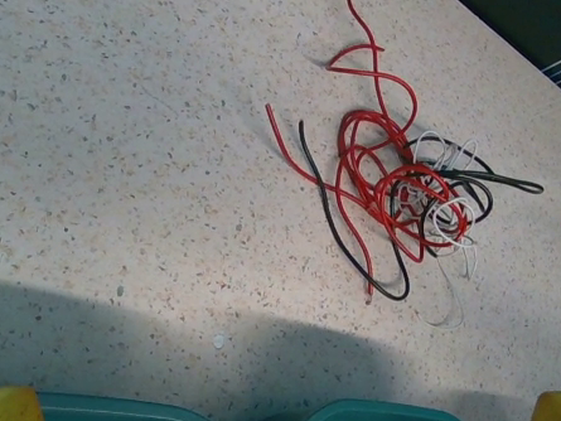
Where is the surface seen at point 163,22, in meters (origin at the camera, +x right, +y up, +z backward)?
(-0.074, 0.119, -0.316)

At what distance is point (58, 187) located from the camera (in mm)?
251

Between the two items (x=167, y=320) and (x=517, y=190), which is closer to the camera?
(x=167, y=320)

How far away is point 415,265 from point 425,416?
0.150 metres

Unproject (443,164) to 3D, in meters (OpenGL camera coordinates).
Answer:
(0.151, 0.042, -0.458)

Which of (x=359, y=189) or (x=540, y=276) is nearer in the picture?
(x=359, y=189)

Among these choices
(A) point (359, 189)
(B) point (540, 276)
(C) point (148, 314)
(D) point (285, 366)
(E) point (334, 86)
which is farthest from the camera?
(B) point (540, 276)

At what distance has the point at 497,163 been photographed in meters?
0.517

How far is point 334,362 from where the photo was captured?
32.5cm

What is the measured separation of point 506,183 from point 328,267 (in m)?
0.237

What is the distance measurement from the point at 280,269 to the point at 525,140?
1.299 ft

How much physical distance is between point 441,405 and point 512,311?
14.3 centimetres

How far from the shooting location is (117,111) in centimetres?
28.1

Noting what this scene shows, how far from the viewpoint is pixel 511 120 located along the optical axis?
0.561 m

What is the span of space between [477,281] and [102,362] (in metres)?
0.336

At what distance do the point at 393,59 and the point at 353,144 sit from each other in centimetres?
13.3

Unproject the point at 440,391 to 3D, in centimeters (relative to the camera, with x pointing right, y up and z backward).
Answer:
(12.6, -14.2, -37.8)

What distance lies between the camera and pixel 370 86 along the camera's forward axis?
0.424 m

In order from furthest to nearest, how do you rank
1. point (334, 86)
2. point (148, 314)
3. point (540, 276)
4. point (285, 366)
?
point (540, 276) → point (334, 86) → point (285, 366) → point (148, 314)

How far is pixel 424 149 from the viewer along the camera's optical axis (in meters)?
0.448

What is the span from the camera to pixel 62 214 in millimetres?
248

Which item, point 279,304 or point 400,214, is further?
point 400,214

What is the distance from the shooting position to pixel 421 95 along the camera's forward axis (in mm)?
467
